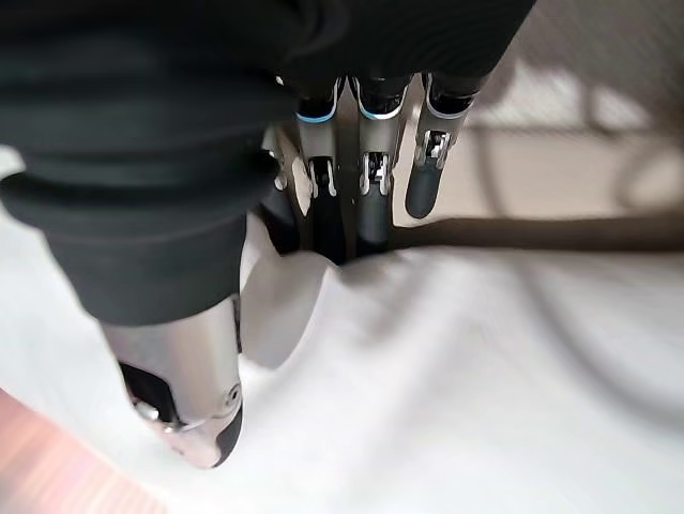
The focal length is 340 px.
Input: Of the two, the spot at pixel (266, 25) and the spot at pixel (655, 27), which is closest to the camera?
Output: spot at pixel (266, 25)
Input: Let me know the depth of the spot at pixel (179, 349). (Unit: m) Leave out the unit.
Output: 0.07
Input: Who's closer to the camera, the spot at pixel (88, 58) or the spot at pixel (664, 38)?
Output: spot at pixel (88, 58)
